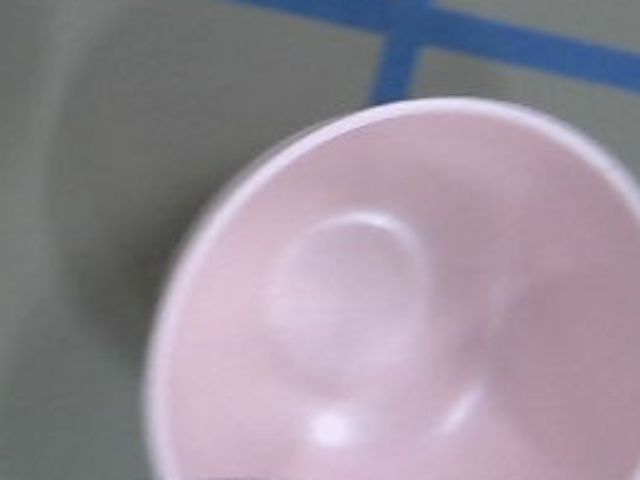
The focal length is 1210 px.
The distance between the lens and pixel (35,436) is 30.3 cm.
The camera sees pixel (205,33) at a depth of 28.8 cm.
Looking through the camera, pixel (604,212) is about 28.3 cm away.
